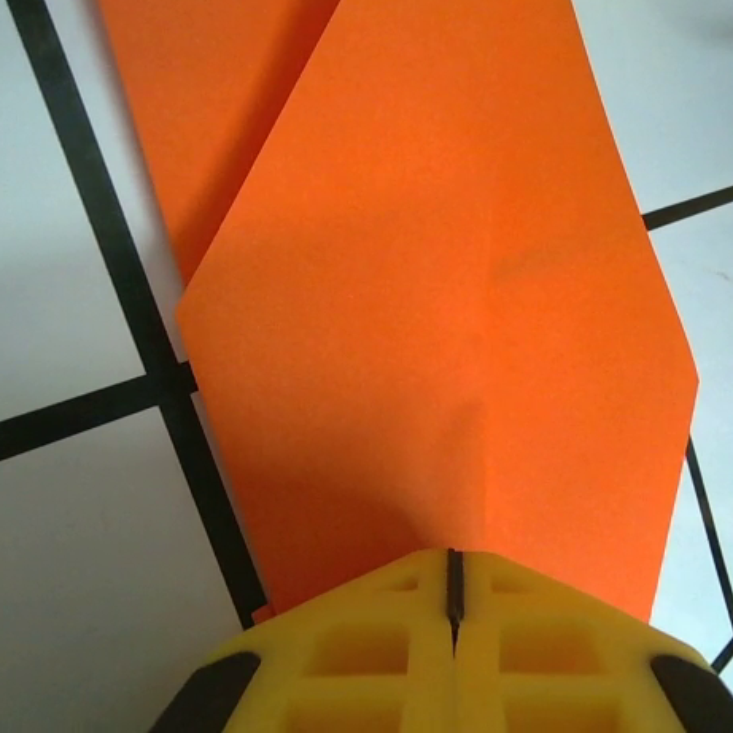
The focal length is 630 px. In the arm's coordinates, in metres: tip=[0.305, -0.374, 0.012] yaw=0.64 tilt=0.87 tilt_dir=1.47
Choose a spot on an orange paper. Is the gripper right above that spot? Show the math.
Orange paper: at (436, 342)
Spot straight below the gripper: (435, 578)
Offset right in the picture ≈ 0.000 m
Offset up in the picture ≈ 0.036 m
Picture right, in the arm's axes = (cos(yaw), sin(yaw)) = (cos(0.64), sin(0.64)) = (0.802, 0.597)
Picture up, in the arm's axes = (-sin(yaw), cos(yaw)) = (-0.597, 0.802)
Move = offset right × picture right + offset up × picture up = 0.000 × (0.802, 0.597) + 0.036 × (-0.597, 0.802) = (-0.021, 0.029) m
Goal = tip + move = (0.305, -0.374) + (-0.021, 0.029) = (0.284, -0.345) m
Length of the move = √((-0.021)² + 0.029²) = 0.036 m
Lined up (within 0.02 m)? 0.036 ≥ 0.02, so no
